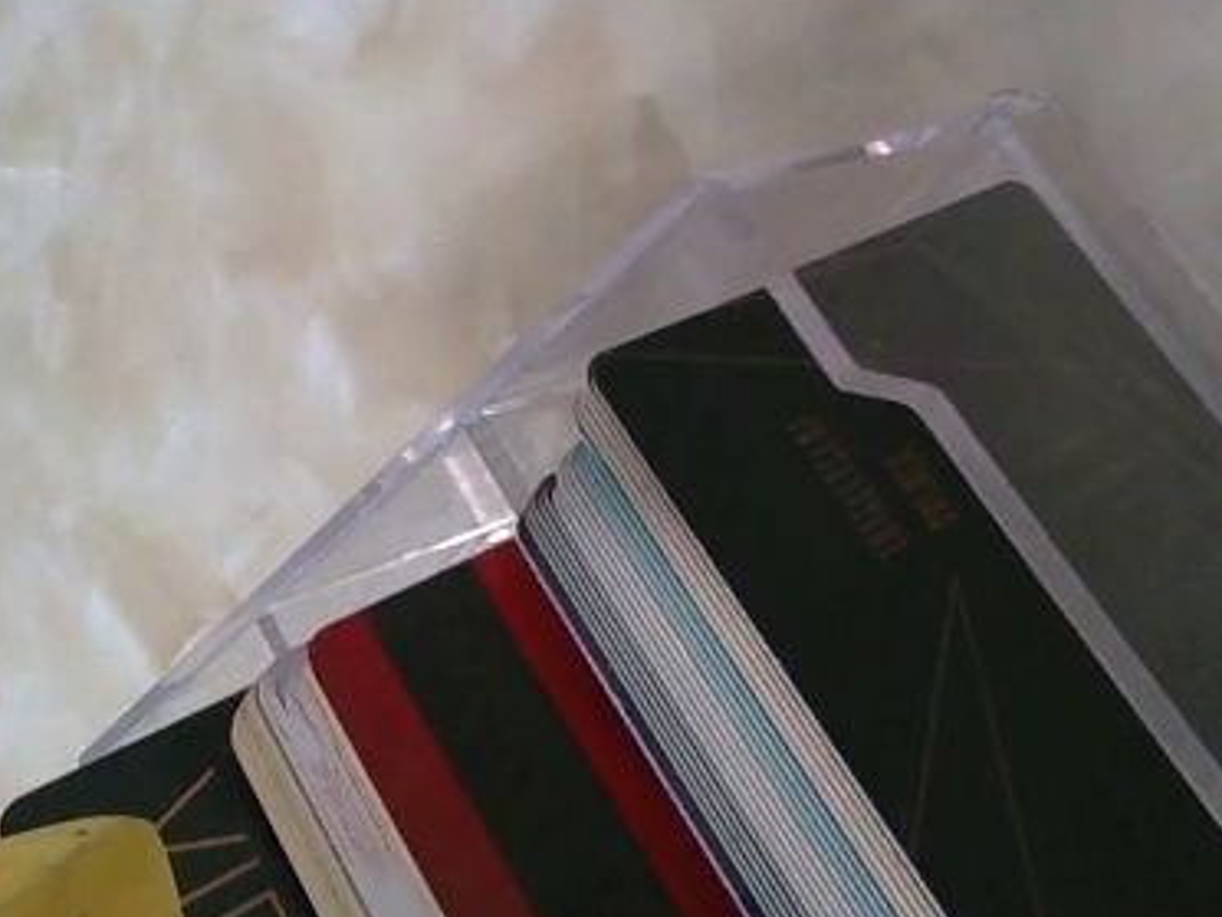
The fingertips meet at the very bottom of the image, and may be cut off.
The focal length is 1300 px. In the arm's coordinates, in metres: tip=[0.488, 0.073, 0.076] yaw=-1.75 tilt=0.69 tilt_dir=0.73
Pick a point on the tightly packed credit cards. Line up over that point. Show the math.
Tightly packed credit cards: at (1000, 678)
Going straight down, the gripper lands at: (863, 845)
Offset right in the picture ≈ 0.006 m
Offset up in the picture ≈ 0.011 m
Picture right, in the arm's axes = (cos(yaw), sin(yaw)) = (cos(-1.75), sin(-1.75)) = (-0.178, -0.984)
Picture up, in the arm's axes = (-sin(yaw), cos(yaw)) = (0.984, -0.178)
Move = offset right × picture right + offset up × picture up = 0.006 × (-0.178, -0.984) + 0.011 × (0.984, -0.178) = (0.010, -0.008) m
Goal = tip + move = (0.488, 0.073) + (0.010, -0.008) = (0.498, 0.065) m
Length of the move = √(0.010² + (-0.008)²) = 0.013 m
Lined up to begin with (within 0.02 m)? 0.013 < 0.02, so yes
